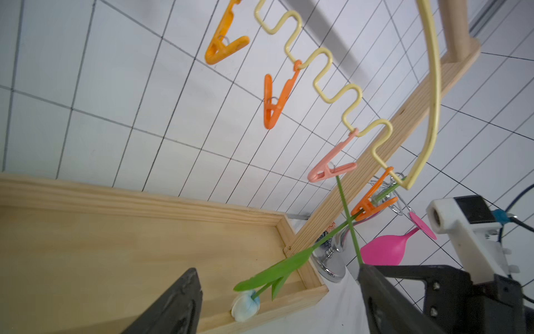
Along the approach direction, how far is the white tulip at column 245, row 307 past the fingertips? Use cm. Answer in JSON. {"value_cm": 10.2}
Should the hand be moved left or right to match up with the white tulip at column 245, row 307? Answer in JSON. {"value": "left"}
